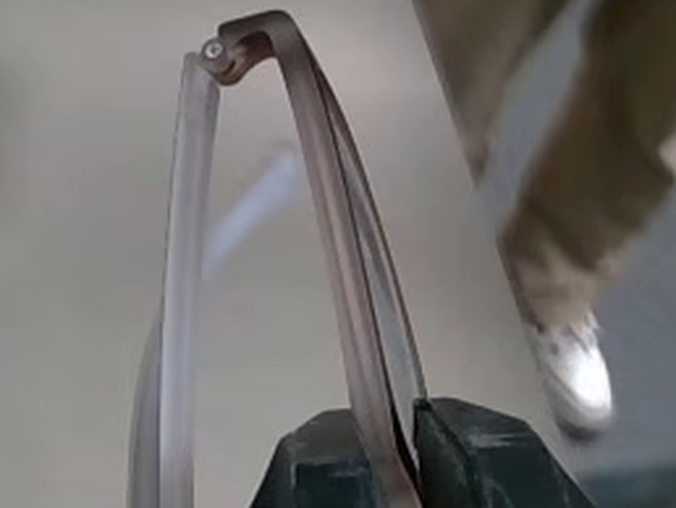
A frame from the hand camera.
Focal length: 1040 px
How much distance separates the camera from pixel [56, 158]?
A: 15.3 cm B: 29.2 cm C: 8.0 cm D: 55.8 cm
Answer:
B
nearer the camera? pixel [666, 56] or pixel [493, 430]
A: pixel [666, 56] B: pixel [493, 430]
Answer:
B
What's the depth to pixel [394, 504]?
A: 8.4 cm B: 15.7 cm
Answer:
A
dist pixel [394, 504] to pixel [666, 56]?
A: 61.9 cm B: 87.6 cm C: 123.9 cm
Answer:
B
